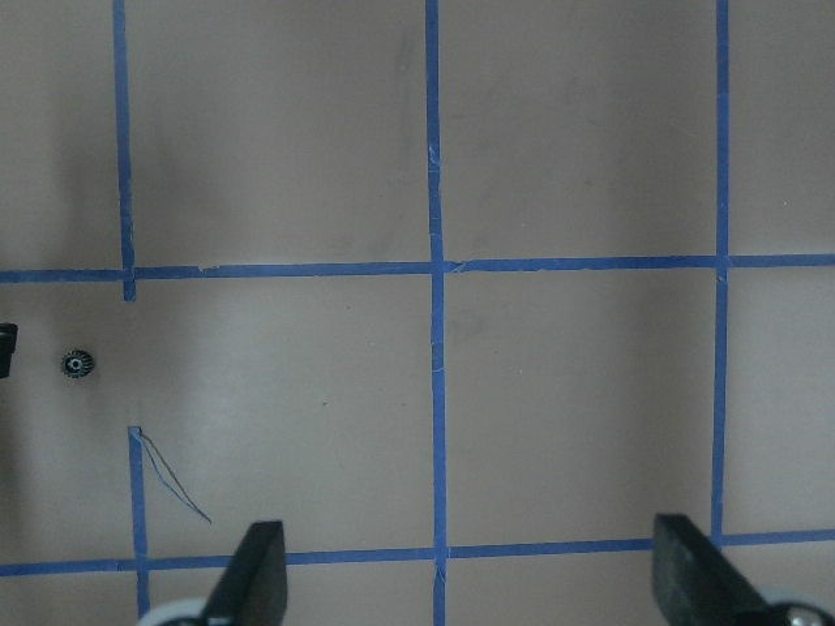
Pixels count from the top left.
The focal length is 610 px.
[INFO] finger-to-small black toothed bearing gear gap: 0.431 m
